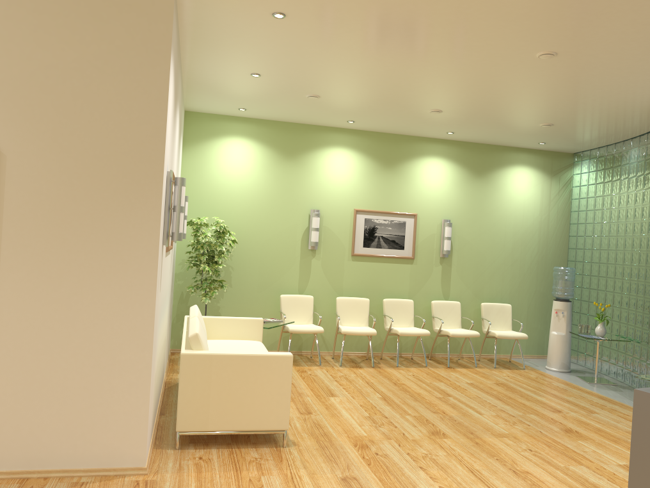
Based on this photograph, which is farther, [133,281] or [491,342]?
[491,342]

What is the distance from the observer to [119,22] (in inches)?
149

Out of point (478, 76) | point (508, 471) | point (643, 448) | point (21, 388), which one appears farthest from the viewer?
point (478, 76)

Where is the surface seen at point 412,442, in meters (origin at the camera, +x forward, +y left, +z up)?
(4.81, -0.75, -1.68)

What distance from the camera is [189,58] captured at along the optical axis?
5.52 m

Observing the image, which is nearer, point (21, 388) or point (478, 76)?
point (21, 388)

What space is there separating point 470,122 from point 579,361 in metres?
4.17

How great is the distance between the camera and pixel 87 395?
12.4 ft

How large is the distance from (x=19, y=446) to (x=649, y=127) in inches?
295

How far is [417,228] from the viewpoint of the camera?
8.65 metres

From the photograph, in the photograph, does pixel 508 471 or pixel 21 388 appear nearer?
pixel 21 388

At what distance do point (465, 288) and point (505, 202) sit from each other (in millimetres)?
1504

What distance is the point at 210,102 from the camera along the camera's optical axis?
7257mm

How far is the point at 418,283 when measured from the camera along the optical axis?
867 cm

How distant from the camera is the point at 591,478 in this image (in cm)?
427

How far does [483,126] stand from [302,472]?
5.37 meters

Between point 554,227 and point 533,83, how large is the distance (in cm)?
414

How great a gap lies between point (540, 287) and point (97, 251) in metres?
7.36

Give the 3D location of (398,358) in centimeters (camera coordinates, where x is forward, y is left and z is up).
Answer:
(840, -109, -170)

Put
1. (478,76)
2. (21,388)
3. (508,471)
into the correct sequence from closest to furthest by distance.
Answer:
(21,388), (508,471), (478,76)

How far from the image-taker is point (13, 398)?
3.67 metres

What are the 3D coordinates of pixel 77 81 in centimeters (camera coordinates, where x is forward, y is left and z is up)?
(373, 162, 107)

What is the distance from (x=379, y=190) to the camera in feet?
27.9
